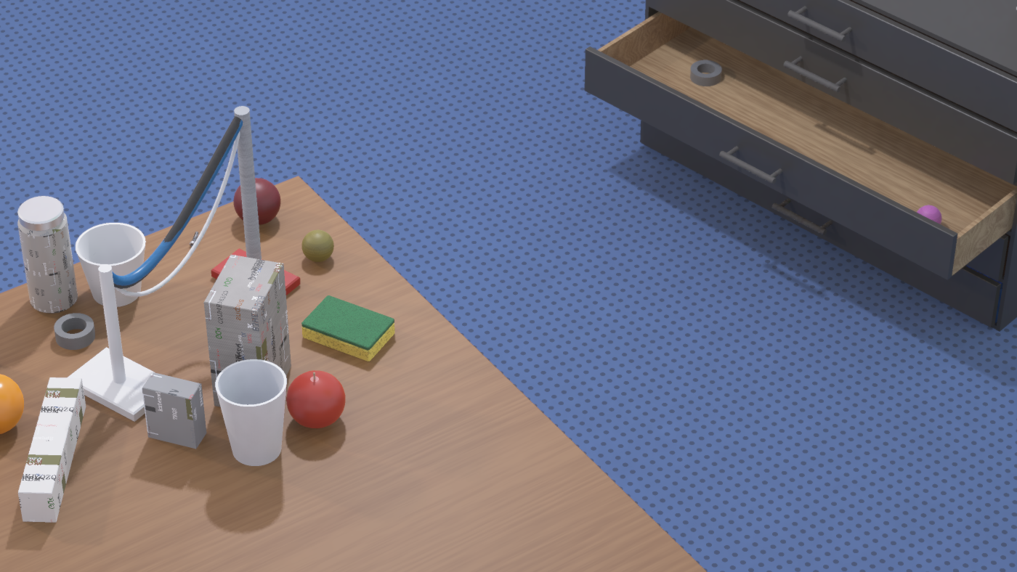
Who's closer to the camera, the spot at pixel (691, 218) or the sponge at (348, 328)?
The sponge at (348, 328)
Next, the distance between the sponge at (348, 328) and the cup at (113, 252). In feet, please.
1 foot
Please report the distance between the lens and the cup at (113, 252). In feet, please.
11 feet
How far back from the lens is the spot at pixel (314, 178) in feet?
15 feet
Depth estimate for the spot at pixel (646, 303), please. In feet, please.
14 feet
Measure how far the spot at pixel (836, 57) and the spot at pixel (49, 429) are from each other. In feet, please.
6 feet
At what distance from the camera does the spot at pixel (49, 429) appear in feet?
10 feet
